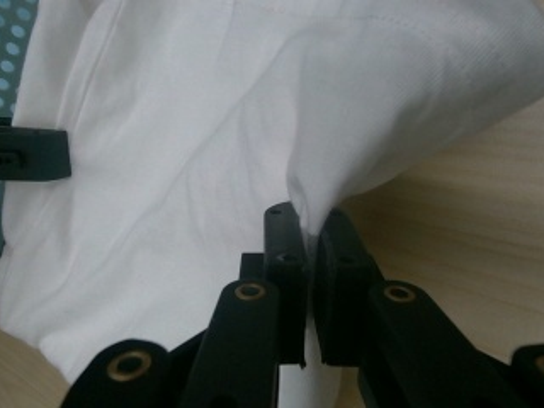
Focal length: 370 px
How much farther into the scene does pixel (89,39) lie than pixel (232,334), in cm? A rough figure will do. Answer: Around 11 cm
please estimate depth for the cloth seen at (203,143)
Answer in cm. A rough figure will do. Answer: Around 15 cm
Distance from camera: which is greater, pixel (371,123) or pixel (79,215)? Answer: Pixel (79,215)
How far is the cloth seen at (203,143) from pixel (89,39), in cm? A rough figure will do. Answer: Around 8 cm
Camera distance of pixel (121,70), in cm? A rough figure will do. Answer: Around 17 cm
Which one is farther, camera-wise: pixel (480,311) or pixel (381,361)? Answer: Pixel (480,311)
